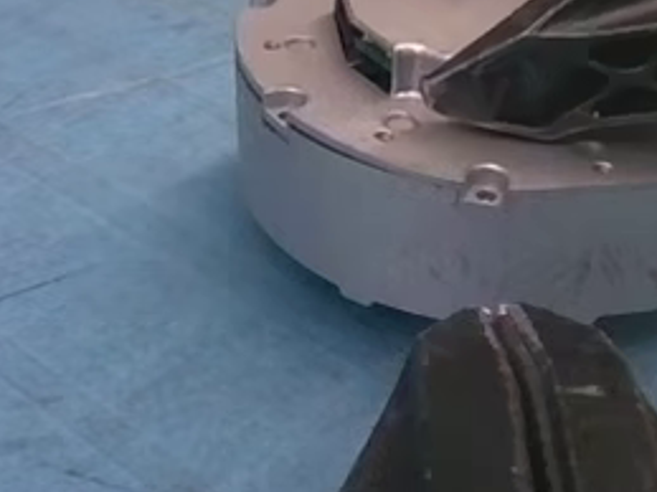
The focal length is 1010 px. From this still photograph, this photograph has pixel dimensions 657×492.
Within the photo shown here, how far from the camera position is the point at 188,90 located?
0.757 feet

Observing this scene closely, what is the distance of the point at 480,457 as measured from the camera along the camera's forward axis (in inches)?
2.70

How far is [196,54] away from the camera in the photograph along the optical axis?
0.246 m

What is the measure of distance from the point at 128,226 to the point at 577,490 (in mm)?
133

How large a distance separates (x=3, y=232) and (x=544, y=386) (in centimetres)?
13.0

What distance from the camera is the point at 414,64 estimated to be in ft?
0.489

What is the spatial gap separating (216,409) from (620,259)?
6.3 centimetres

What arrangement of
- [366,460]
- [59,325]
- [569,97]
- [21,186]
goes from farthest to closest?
[21,186]
[59,325]
[569,97]
[366,460]

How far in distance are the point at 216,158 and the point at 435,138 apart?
72 millimetres

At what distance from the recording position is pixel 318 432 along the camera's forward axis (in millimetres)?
144

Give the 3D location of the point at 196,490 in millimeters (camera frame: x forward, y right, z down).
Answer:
(134, -18, 33)

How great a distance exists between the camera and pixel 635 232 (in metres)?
0.144

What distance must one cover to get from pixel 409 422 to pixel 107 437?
7.8cm

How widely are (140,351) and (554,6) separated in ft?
0.264

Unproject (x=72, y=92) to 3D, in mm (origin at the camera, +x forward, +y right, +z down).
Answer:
(227, -57, -34)

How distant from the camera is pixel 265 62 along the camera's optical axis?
0.161m

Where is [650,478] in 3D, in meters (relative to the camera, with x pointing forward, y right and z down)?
(0.066, 0.022, 0.016)

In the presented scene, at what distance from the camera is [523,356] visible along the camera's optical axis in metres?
0.080

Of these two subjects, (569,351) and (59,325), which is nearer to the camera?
(569,351)

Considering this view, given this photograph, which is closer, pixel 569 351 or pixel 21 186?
pixel 569 351

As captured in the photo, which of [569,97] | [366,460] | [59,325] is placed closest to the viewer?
[366,460]

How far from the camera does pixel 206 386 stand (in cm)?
15.1
